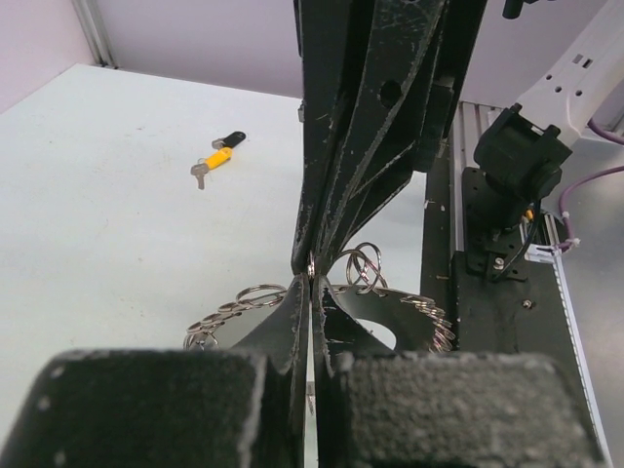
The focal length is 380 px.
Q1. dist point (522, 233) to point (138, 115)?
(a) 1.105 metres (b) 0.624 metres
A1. (b)

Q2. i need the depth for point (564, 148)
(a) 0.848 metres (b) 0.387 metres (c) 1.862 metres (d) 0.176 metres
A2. (b)

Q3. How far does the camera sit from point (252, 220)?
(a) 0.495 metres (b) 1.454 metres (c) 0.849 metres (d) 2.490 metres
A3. (a)

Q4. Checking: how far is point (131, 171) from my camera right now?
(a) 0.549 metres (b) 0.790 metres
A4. (a)

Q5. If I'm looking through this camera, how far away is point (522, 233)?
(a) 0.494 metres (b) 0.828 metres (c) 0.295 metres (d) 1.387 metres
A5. (a)

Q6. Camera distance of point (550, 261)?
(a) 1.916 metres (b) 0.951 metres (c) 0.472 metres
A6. (c)

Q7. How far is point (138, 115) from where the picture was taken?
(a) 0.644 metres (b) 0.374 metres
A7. (a)

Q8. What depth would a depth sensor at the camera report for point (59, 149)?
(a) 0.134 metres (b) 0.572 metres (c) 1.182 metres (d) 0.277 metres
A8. (b)

